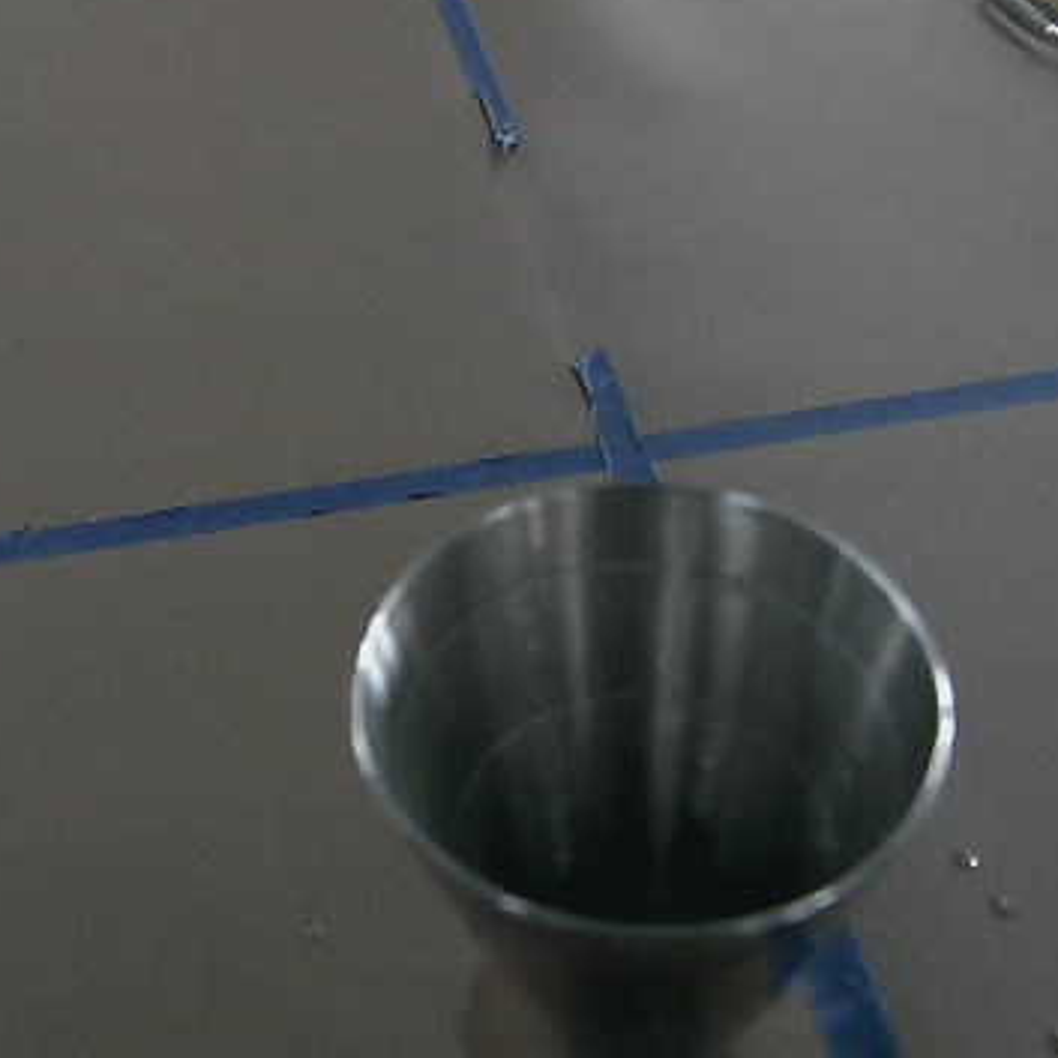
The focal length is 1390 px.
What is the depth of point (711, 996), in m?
0.145
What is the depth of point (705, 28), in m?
0.521
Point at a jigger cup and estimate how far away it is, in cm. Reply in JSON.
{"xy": [657, 714], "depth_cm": 16.3}
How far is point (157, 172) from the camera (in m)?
0.446
